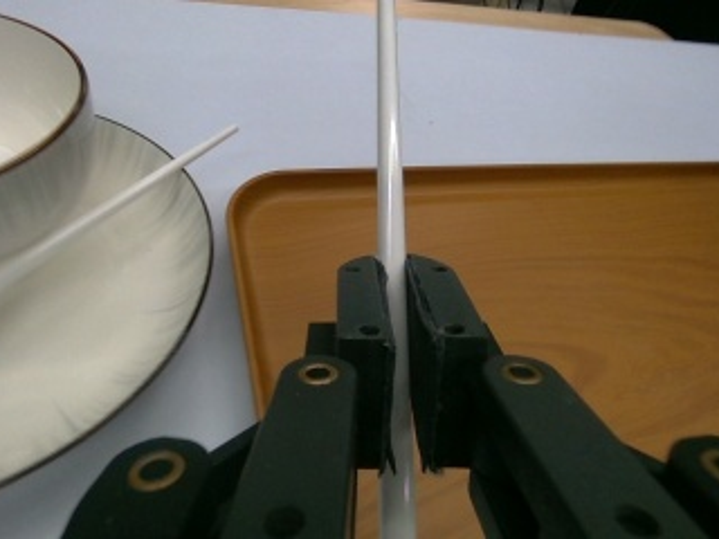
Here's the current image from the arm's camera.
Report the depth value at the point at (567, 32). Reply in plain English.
I'd say 53.7 centimeters.
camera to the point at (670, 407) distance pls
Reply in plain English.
That's 21.6 centimeters.
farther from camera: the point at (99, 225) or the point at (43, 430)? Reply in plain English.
That's the point at (99, 225).
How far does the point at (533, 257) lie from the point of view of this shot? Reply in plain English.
Around 26.2 centimeters.
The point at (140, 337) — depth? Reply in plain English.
I'd say 17.6 centimeters.
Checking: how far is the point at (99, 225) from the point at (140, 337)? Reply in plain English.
About 6.2 centimeters.
